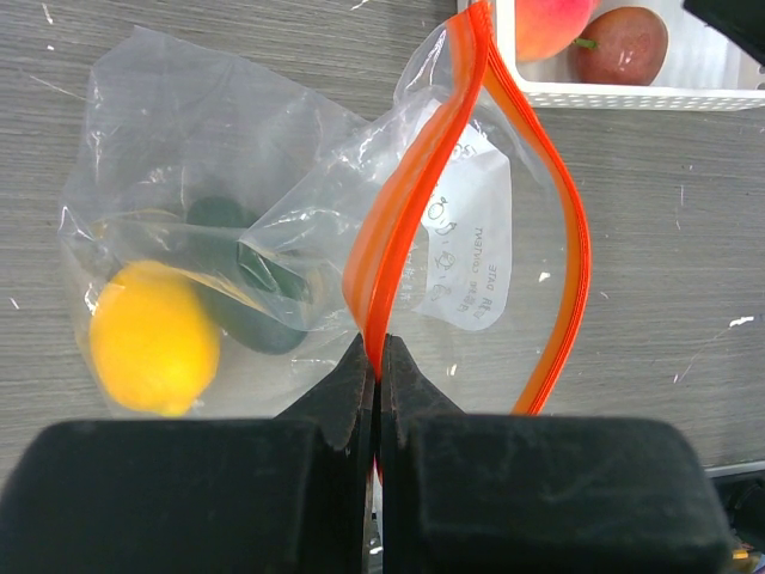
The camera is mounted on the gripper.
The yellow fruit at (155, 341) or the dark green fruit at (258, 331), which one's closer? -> the yellow fruit
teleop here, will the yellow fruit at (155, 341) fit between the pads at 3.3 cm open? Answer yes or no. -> no
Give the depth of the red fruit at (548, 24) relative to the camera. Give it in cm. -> 27.9 cm
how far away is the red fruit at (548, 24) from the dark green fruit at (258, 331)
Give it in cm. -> 25.9 cm
